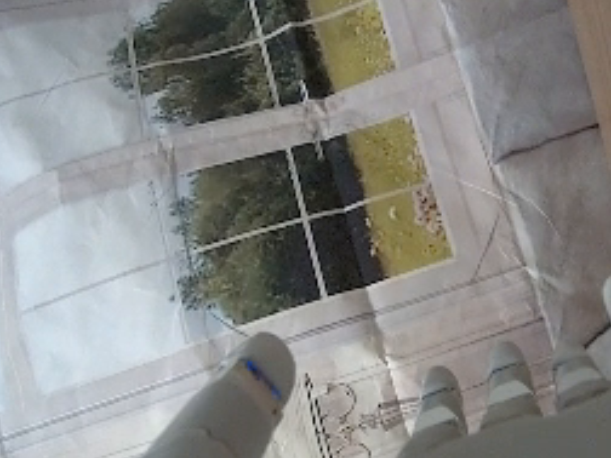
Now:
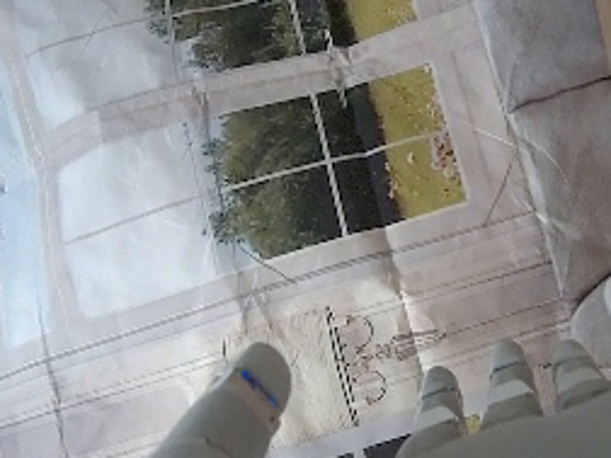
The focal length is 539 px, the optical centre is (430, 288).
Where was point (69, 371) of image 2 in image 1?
[23, 452]
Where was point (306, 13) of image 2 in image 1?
[280, 64]
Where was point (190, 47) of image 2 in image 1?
[156, 101]
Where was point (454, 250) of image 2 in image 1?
[441, 310]
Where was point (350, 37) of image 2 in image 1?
[326, 88]
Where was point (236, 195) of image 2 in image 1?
[206, 257]
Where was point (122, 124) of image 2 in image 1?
[83, 184]
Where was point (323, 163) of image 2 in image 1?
[299, 221]
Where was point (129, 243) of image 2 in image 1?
[90, 312]
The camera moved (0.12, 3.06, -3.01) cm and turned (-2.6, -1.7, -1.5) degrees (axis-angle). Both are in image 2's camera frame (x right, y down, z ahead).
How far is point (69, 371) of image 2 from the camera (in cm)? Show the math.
In image 1: (23, 452)
Lens distortion: small, but non-square pixels can throw off triangulation
Depth: about 55.3 cm
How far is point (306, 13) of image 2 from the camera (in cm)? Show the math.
In image 1: (280, 64)
Lens distortion: small, but non-square pixels can throw off triangulation
Depth: about 56.8 cm
